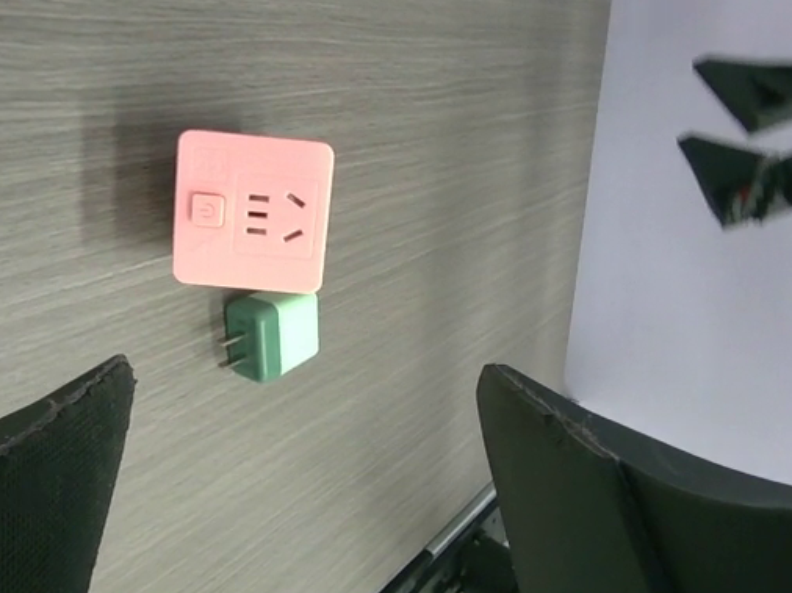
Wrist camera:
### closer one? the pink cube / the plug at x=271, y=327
Between the pink cube and the plug at x=271, y=327, the lens is nearest to the pink cube.

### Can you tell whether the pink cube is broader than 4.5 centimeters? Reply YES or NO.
YES

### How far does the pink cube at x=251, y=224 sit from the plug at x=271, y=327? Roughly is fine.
The real-world distance between the plug at x=271, y=327 and the pink cube at x=251, y=224 is approximately 8 centimeters.

